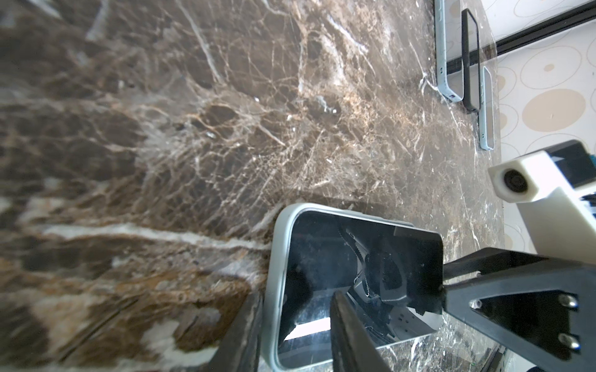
Length of the straight line joining the point at 417,288 and the point at 211,21 (millimetres)?
=> 196 millimeters
Of the point at 417,288 and the point at 241,326, which is a longer way from the camera?
=> the point at 417,288
Depth order question: does the point at 178,309 come after the point at 420,83 going away from the camera?
=> no
Depth of the point at 130,61 from the viewer (millimetres)?
=> 73 millimeters
Camera-to-point at 281,257 range (millimetres)?
=> 97 millimeters
Give me the range from the camera to the point at 211,21. (Unit: millimetres)
=> 91 millimeters
